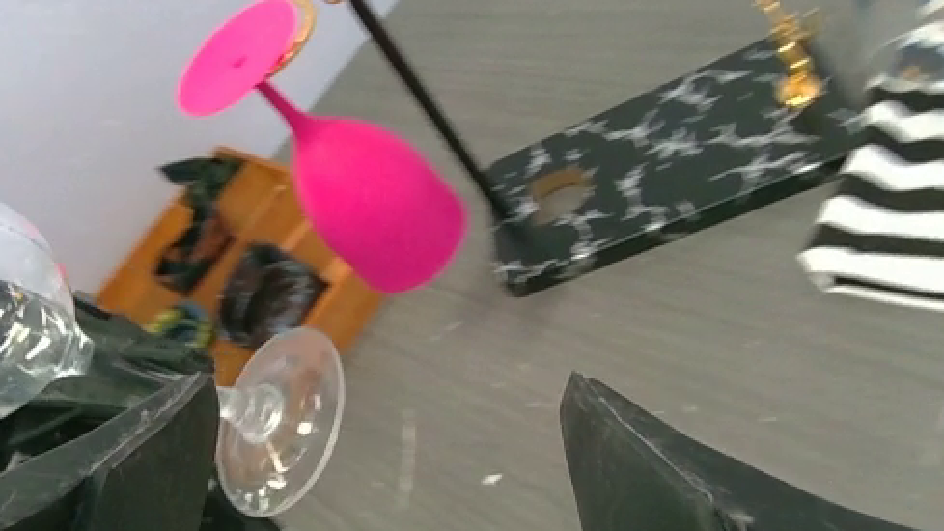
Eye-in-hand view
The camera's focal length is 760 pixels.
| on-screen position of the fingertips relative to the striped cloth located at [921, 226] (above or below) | below |
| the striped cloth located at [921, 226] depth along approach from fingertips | 22.7 centimetres |
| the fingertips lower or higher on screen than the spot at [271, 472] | higher |
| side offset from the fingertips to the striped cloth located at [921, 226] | right: 30.2 centimetres |
